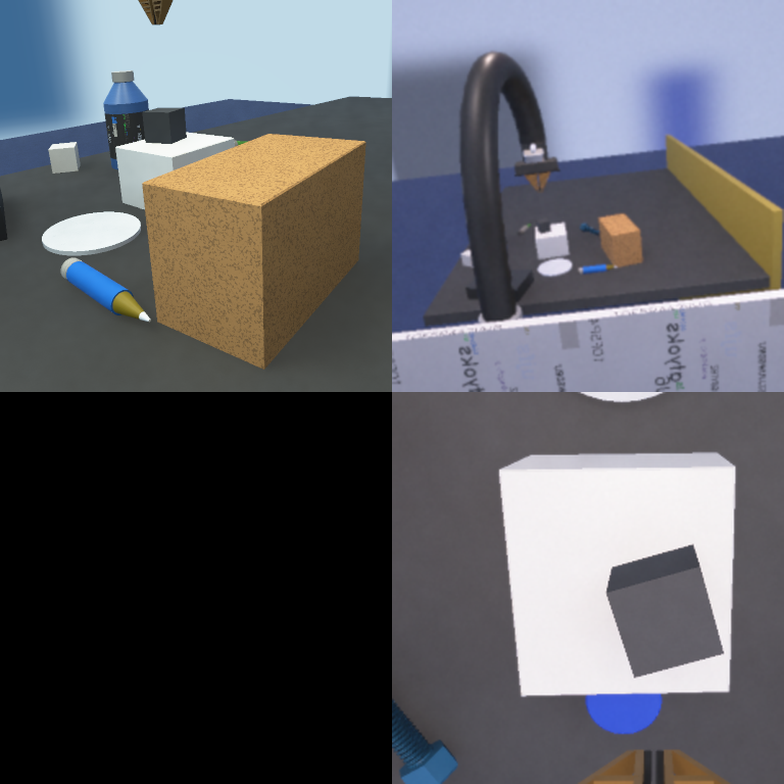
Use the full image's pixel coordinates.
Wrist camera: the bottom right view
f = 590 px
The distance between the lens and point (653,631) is 0.201 meters.
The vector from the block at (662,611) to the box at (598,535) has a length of 0.045 meters.
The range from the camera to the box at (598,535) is 0.227 meters.
